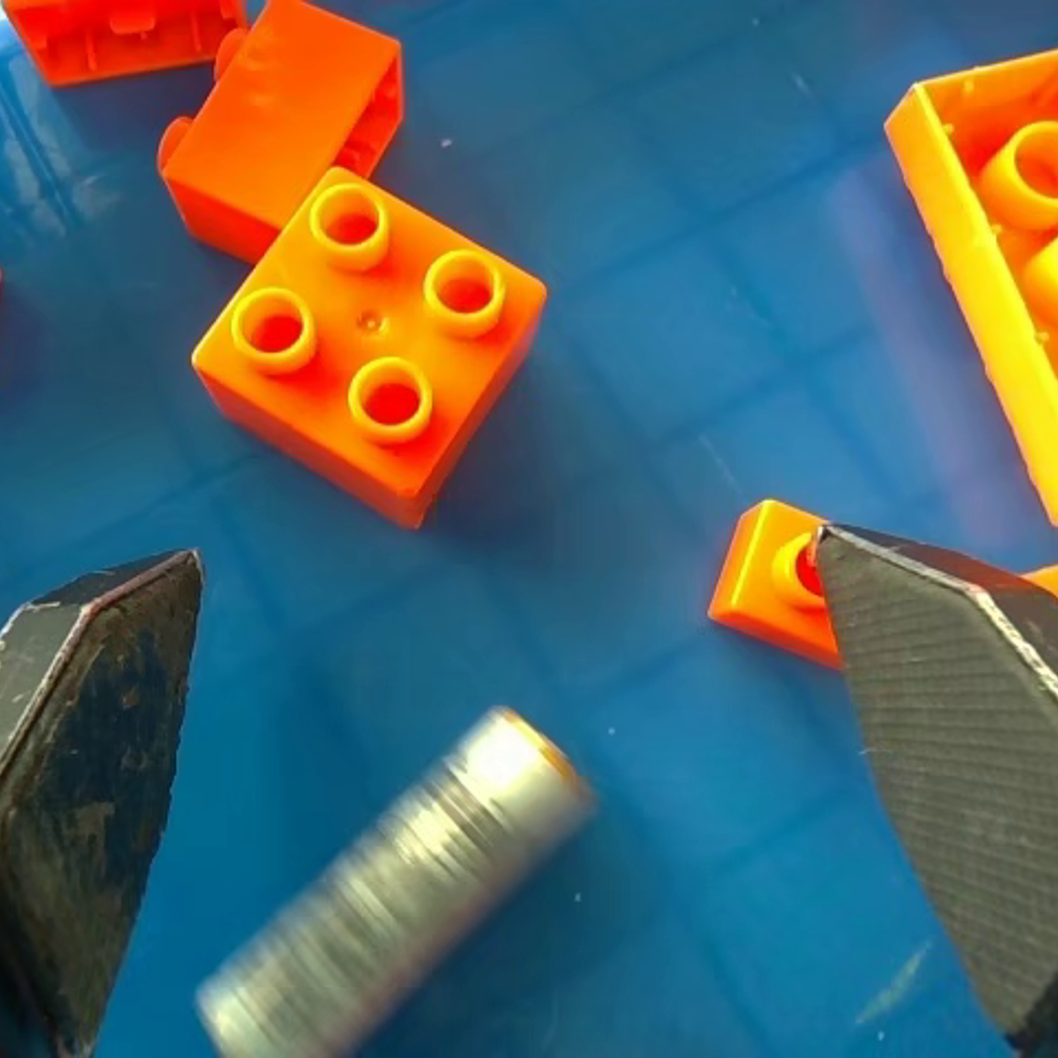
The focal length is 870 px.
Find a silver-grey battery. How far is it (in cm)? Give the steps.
Location: (400, 891)
Edge pixels: (344, 853), (442, 956)
Span in pixels = sqrt((442 - 344)**2 + (956 - 853)**2) = 142 px
True span ~ 1.6 cm
Depth = focal length * true span / span in pixels = 870 * 1.6 / 142 = 9.8 cm
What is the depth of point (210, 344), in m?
0.102
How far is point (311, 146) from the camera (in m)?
0.114
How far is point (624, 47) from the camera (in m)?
0.136
